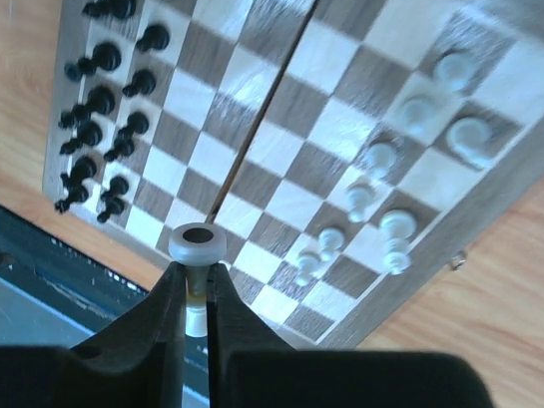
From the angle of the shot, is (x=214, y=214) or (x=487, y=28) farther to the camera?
(x=214, y=214)

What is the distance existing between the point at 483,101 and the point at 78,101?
0.823ft

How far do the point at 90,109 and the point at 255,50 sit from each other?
0.378ft

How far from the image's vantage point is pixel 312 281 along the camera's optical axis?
0.319m

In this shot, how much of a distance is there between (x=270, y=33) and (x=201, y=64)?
0.151 feet

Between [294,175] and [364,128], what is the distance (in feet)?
0.170

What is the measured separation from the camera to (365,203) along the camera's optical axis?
0.874 ft

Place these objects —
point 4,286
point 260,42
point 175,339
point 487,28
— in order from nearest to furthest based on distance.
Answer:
point 175,339 < point 487,28 < point 260,42 < point 4,286

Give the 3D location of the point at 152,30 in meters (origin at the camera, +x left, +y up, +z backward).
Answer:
(0.069, 0.101, -0.243)

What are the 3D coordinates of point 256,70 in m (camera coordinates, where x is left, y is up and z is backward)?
(0.010, 0.075, -0.245)

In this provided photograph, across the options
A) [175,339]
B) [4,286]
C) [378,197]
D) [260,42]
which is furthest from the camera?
[4,286]

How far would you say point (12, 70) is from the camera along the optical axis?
12.84 inches

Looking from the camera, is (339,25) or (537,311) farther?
(537,311)

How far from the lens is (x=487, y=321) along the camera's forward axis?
0.327 metres

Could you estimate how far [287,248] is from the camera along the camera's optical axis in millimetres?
308

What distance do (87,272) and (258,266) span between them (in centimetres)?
22.2

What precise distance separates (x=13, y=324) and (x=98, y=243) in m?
0.267

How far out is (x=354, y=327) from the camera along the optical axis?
332 millimetres

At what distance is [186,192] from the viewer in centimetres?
30.7

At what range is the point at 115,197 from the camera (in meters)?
0.329

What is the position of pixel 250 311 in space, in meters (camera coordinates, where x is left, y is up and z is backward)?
(0.005, -0.024, -0.095)

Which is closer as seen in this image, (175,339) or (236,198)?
(175,339)

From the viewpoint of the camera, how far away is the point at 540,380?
1.121 ft
